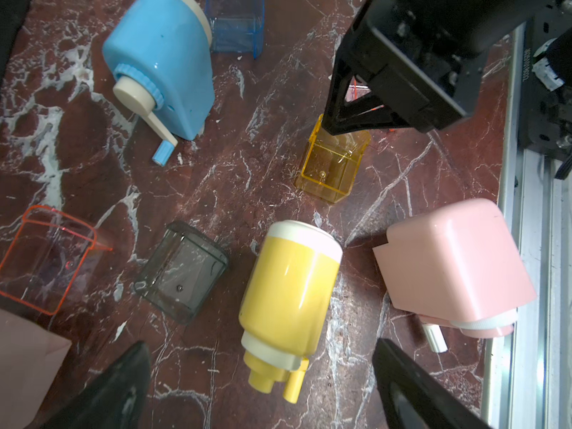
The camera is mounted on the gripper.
Measured along the approach axis, the fingertips are short of the yellow sharpener by 3 centimeters.
Relative to the end effector, the yellow sharpener falls on the right.
